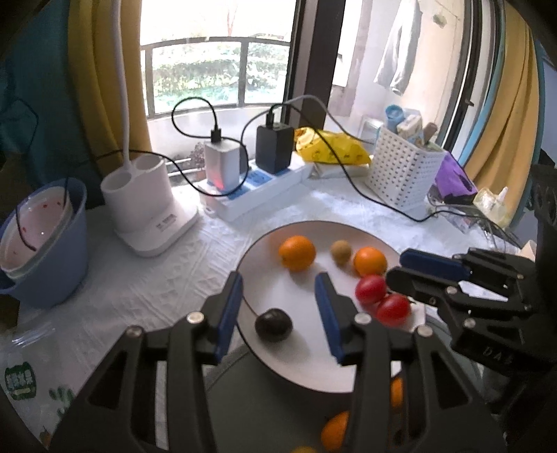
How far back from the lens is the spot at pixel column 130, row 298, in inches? 6.4 inches
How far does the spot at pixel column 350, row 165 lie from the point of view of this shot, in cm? 36.0 centimeters
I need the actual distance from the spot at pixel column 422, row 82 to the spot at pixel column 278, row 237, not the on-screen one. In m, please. 1.494 meters
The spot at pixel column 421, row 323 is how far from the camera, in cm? 14.1 centimeters
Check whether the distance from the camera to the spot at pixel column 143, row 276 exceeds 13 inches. no
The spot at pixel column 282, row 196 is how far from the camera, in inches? 12.2 inches
